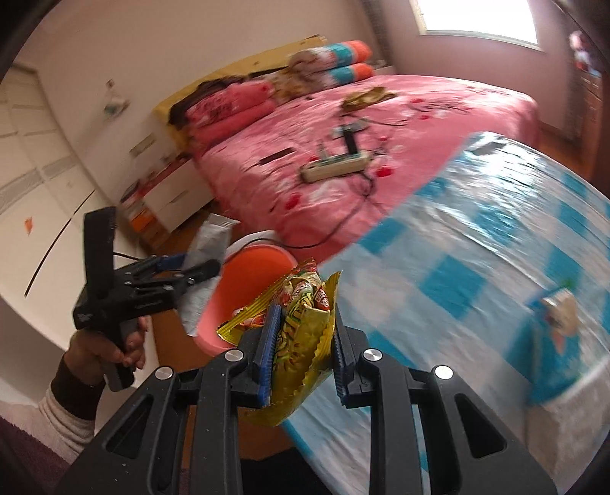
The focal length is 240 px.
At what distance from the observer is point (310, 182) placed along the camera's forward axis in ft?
1.979

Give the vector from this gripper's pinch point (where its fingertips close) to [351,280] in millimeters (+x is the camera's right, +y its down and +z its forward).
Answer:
(44, -8, 107)

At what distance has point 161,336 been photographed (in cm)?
106.5

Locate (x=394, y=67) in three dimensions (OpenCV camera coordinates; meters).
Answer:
(1.098, -2.312, 2.111)

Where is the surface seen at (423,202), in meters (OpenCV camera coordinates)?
(0.149, -0.063, 0.270)

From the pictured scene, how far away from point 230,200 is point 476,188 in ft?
2.953

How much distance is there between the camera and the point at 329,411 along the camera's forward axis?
0.160 meters

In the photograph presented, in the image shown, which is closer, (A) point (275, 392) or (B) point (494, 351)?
(A) point (275, 392)

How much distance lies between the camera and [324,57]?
1389 mm

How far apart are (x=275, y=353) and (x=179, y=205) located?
6.182 feet

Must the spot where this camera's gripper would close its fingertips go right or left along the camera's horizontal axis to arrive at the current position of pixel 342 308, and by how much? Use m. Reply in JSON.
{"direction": "right", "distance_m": 0.033}

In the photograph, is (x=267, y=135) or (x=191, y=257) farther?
(x=267, y=135)

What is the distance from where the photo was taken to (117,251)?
50.70 inches

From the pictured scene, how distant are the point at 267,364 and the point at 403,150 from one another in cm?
64.9

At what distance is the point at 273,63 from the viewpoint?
1681 mm

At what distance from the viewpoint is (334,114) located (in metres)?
1.012

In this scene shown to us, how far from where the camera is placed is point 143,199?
144.2 centimetres

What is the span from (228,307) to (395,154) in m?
0.569

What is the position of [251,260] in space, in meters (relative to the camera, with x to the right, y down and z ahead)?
(-0.113, 0.016, 0.465)

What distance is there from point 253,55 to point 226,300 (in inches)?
91.28

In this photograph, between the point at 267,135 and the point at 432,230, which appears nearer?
the point at 432,230

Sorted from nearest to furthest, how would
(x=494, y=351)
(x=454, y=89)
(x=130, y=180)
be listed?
(x=494, y=351) < (x=454, y=89) < (x=130, y=180)

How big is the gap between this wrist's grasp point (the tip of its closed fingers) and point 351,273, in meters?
0.122

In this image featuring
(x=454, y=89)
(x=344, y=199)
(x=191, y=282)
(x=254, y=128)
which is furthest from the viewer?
(x=254, y=128)

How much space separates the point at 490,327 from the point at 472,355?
1.26 inches

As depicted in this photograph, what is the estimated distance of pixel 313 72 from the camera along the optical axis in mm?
1565

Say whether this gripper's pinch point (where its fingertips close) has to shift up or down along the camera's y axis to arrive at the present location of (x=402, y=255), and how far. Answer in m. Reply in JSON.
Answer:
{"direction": "up", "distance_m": 0.033}
